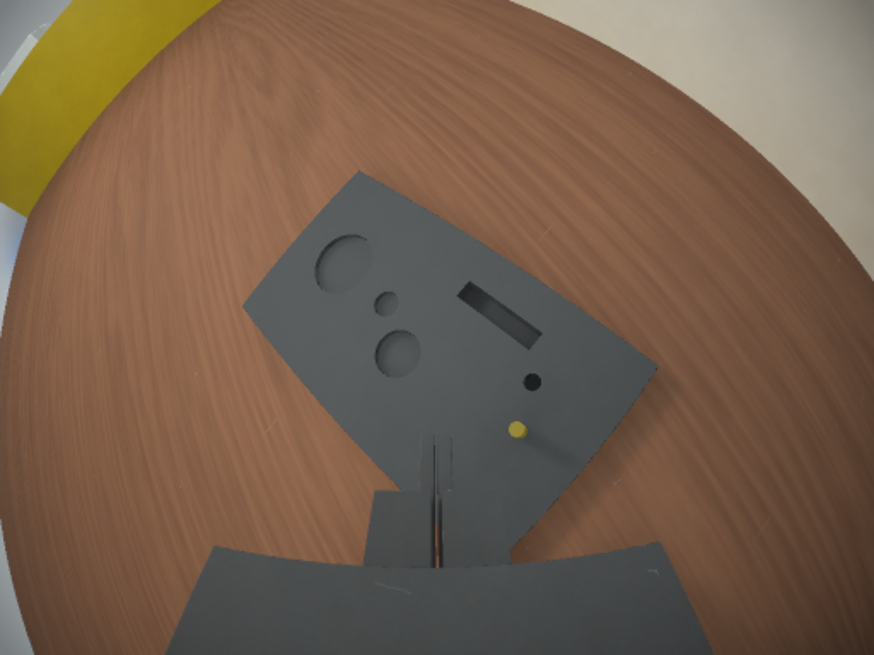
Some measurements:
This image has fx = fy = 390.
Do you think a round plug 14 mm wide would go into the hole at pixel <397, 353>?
yes
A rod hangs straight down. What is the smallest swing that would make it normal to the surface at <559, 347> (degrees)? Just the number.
0
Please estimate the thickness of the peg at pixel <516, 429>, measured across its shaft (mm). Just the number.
6
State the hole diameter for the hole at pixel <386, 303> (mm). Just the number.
14
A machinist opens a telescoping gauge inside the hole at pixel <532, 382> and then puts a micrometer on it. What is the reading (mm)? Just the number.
8
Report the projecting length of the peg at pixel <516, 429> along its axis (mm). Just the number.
18
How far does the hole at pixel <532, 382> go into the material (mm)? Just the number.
9
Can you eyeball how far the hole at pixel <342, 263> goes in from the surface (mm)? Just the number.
4
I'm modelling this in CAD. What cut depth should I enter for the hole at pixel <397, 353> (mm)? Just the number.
4
